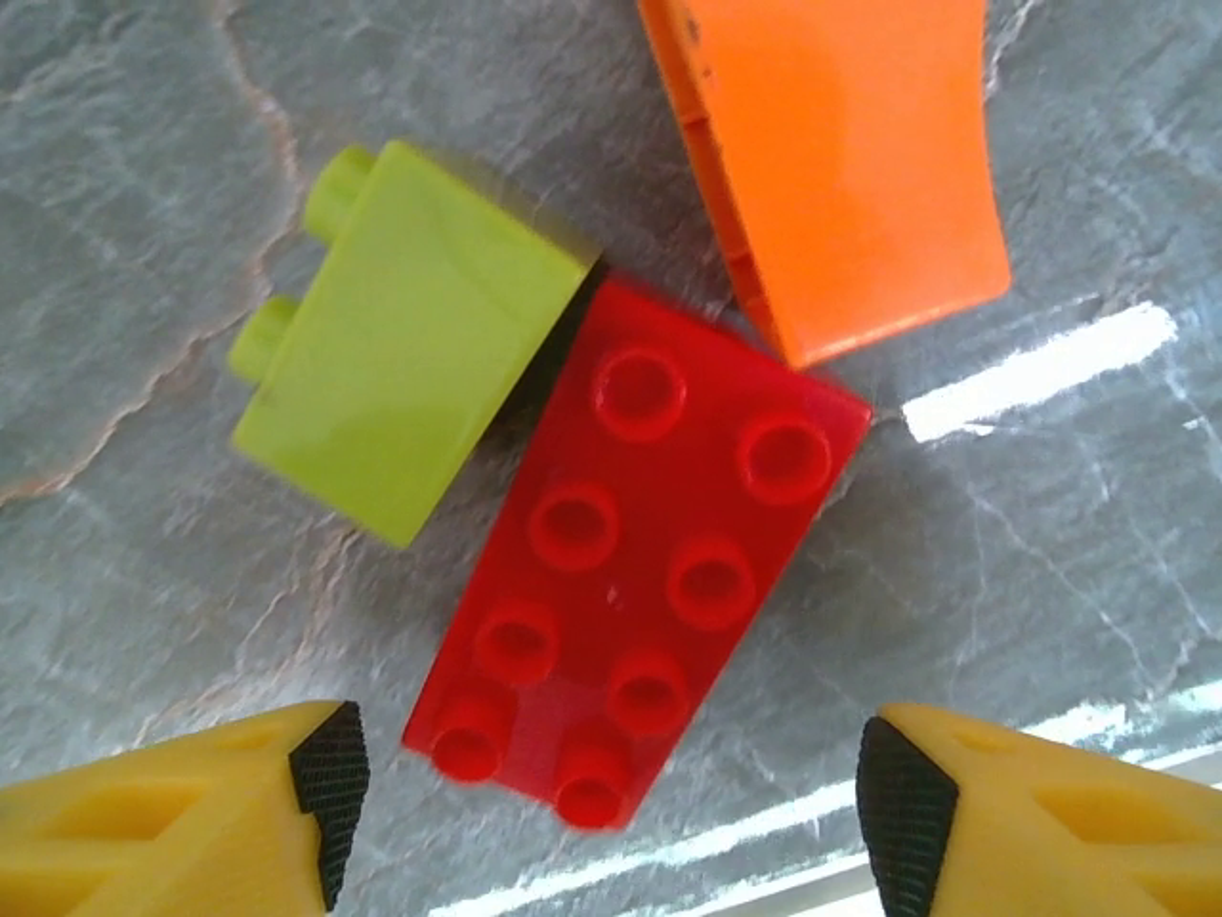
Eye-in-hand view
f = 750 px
Which side of the green lego near (x=440, y=291) would I tap, left or right as seen in the image, to move it farther from the orange lego near (x=829, y=115)?

right

Viewed in portrait after an anticlockwise quarter-turn, does the orange lego near (x=829, y=115) lie toward the top or bottom?

top

Calling sorted(objects, key=lambda o: o.y) on pixel coordinates with y pointing down, which is first, the orange lego near (x=829, y=115) or the green lego near (x=440, y=291)?

the orange lego

Is a leftward move in the image the correct choice for getting from the small red plastic brick near (x=684, y=459) to the green lego near (x=440, y=291)?

yes

If this photo were turned upside down, which would then appear higher in it: the green lego near (x=440, y=291) or the orange lego near (x=829, y=115)?

the green lego

